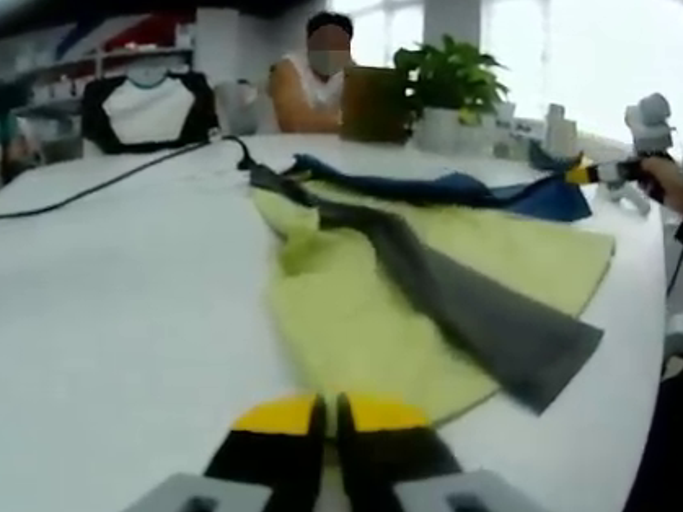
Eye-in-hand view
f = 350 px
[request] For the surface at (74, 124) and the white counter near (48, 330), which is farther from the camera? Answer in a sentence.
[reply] The surface at (74, 124) lies farther out.
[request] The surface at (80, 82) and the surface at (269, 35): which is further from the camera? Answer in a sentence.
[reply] It's the surface at (269, 35).
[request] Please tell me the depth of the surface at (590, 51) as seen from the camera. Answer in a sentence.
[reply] The camera is 1.526 m from the surface at (590, 51).
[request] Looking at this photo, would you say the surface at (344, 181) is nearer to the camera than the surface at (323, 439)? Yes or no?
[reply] no
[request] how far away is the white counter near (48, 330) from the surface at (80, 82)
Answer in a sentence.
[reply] It's about 5.167 m.
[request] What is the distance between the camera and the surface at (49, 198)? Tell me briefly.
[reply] Roughly 0.395 m from the viewpoint.
